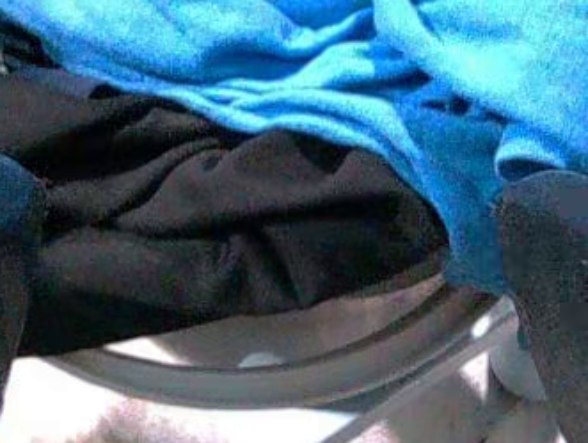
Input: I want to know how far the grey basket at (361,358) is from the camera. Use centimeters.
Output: The depth is 26.6 centimeters.
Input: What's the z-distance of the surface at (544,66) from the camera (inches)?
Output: Its depth is about 5.8 inches.
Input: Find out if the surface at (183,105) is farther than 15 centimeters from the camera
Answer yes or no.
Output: Yes
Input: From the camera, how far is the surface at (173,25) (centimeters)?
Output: About 19.1 centimeters.
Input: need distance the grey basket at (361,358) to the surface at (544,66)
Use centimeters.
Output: My estimate is 14.4 centimeters.
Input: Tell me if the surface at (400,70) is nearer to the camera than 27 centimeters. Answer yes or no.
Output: Yes
